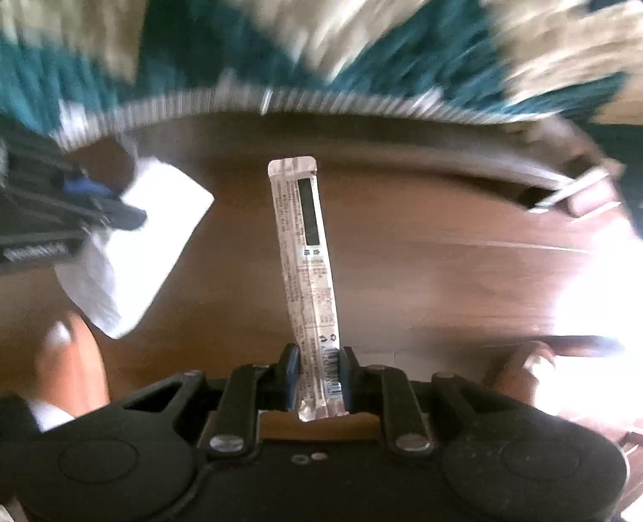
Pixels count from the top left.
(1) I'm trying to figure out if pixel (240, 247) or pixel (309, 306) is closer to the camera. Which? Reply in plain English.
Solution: Pixel (309, 306), it seems.
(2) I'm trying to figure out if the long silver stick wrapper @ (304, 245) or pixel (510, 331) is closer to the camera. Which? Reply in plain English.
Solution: The long silver stick wrapper @ (304, 245), it seems.
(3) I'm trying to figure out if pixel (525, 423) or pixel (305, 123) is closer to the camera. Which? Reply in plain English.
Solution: Pixel (525, 423), it seems.
